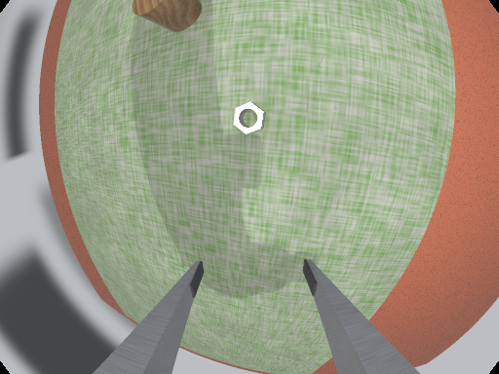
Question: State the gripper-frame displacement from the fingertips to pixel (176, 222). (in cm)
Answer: 7.7cm to the left, then 1.9cm up, then 4.4cm forward

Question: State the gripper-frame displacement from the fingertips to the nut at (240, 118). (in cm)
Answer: 0.9cm to the left, then 11.2cm up, then 0.4cm forward

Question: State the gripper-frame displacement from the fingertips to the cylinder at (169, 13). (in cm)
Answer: 5.9cm to the left, then 19.4cm up, then 1.9cm back

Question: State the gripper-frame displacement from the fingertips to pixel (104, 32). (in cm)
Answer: 18.1cm to the left, then 25.1cm up, then 3.4cm forward

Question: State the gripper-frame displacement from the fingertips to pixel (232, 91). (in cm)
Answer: 1.5cm to the left, then 13.4cm up, then 1.0cm forward

